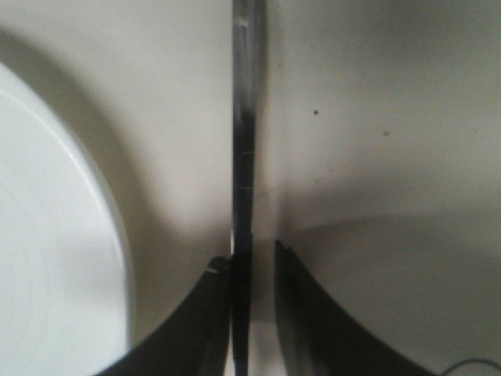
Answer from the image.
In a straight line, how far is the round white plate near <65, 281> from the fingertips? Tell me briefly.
The separation between the fingertips and the round white plate near <65, 281> measures 6.8 centimeters.

